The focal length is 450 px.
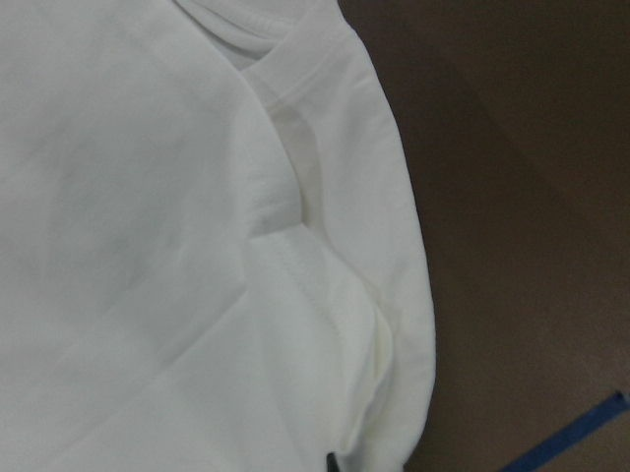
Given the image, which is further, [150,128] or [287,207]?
[287,207]

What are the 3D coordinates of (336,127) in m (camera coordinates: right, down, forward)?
(0.010, -0.053, 0.226)

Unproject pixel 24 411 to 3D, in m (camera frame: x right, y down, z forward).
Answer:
(-0.157, 0.095, 0.243)

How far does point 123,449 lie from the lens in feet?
0.853

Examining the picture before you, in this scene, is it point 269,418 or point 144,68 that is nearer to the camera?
point 144,68

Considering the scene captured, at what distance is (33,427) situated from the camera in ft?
0.797

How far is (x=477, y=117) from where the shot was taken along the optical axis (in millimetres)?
219

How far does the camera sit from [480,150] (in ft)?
0.722

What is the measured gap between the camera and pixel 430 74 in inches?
8.59

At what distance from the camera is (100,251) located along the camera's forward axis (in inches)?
9.35

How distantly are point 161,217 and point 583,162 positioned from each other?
8.26 inches

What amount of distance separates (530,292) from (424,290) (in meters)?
0.051

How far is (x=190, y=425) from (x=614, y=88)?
28.3 cm

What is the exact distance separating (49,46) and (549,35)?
0.797 feet

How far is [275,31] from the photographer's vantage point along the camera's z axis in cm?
22.0

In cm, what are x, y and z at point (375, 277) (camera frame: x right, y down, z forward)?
(3.2, 2.3, 24.3)

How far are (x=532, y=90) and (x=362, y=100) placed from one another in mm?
80

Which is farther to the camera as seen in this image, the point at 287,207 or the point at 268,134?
the point at 287,207

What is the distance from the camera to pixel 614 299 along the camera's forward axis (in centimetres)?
22.3

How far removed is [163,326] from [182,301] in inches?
0.74

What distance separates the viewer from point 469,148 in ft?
0.723
